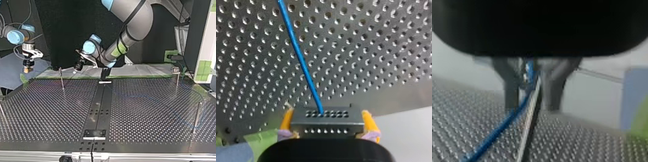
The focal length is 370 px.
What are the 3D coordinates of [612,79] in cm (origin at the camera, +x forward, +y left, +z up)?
(109.0, -20.5, 0.3)

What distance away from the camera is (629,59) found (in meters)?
1.24

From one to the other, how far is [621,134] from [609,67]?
1.868 ft

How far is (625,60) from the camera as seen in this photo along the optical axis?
1.24 metres

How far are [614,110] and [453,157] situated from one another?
0.79m

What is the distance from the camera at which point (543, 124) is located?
563mm

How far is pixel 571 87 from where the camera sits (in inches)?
43.79

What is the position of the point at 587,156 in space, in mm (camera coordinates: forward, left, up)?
(475, -60, -96)

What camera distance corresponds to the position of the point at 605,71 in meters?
1.12

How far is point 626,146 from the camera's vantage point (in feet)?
1.84

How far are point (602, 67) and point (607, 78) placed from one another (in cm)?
7.0

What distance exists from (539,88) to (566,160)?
0.727 ft

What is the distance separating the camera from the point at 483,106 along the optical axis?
22.65 inches

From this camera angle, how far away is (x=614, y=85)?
3.569 ft

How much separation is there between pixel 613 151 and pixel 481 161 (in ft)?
0.72

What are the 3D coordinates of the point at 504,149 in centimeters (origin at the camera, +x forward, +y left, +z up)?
(42.5, 4.1, -7.9)

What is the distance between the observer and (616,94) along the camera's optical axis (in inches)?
42.85
